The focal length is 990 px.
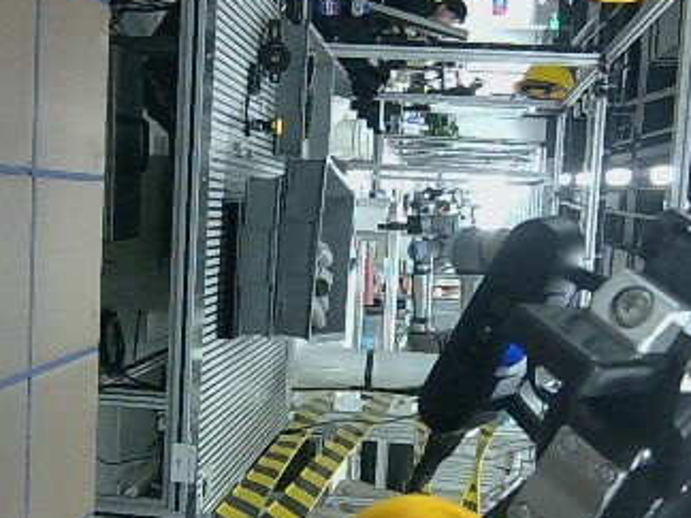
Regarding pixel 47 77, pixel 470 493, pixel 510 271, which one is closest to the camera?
pixel 510 271

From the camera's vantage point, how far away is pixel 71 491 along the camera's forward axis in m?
1.323

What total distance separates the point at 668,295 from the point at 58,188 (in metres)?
1.109

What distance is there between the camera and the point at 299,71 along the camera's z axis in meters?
2.569

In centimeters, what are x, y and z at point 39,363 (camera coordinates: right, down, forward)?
(-37.2, 12.7, 119.9)

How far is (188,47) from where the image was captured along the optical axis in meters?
1.962

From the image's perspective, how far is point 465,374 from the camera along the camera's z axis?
13.17 inches

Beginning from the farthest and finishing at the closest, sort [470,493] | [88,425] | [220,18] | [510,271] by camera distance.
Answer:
[220,18]
[88,425]
[470,493]
[510,271]

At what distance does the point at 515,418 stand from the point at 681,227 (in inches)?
4.36

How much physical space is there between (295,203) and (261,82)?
0.327 metres

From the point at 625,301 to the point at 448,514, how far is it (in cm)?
6.2

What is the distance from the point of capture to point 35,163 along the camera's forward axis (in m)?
1.167

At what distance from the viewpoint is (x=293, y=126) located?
8.457 feet

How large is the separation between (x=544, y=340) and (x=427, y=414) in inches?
6.43

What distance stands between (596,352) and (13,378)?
3.413 ft

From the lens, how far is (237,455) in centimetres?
246.3

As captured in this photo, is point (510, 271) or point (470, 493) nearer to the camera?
point (510, 271)

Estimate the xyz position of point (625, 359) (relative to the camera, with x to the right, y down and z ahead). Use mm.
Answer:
(57, 20, 200)

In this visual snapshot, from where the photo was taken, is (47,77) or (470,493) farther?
(47,77)

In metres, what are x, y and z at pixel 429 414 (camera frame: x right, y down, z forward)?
(0.030, 0.056, 0.350)

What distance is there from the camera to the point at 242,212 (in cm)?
227.3

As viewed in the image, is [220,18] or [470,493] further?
[220,18]

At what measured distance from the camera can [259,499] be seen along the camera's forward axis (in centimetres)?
228.1
